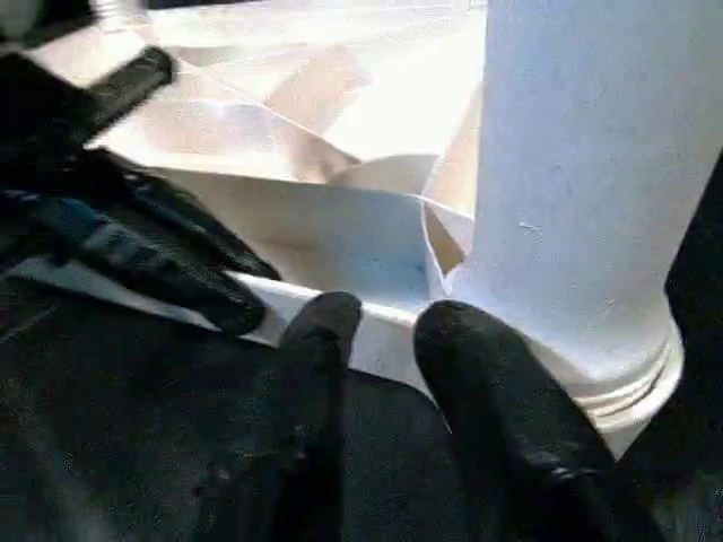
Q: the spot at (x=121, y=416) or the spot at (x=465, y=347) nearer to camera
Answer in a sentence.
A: Of the spot at (x=121, y=416) and the spot at (x=465, y=347), the shallower in depth is the spot at (x=465, y=347).
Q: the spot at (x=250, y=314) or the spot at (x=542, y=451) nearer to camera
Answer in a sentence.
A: Of the spot at (x=250, y=314) and the spot at (x=542, y=451), the shallower in depth is the spot at (x=542, y=451).
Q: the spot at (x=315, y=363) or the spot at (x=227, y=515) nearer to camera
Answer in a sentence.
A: Of the spot at (x=315, y=363) and the spot at (x=227, y=515), the shallower in depth is the spot at (x=227, y=515).
